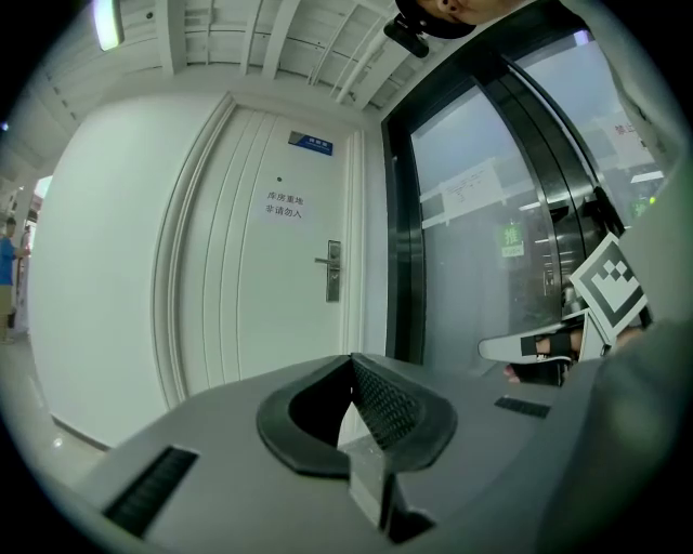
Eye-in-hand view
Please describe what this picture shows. A fisheye view over a gripper shows a closed white door with signs on it, a dark-framed glass door to its right, and a white room with an exposed ceiling.
The door at [261, 281] and point [301, 129]: which is further from the camera? Point [301, 129].
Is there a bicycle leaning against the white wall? No, there is no bicycle in view.
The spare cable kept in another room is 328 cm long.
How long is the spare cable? 328 cm
If I'm looking through this camera, how far away is point [213, 286]? 61.4 centimeters.
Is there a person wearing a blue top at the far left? Yes, there is.
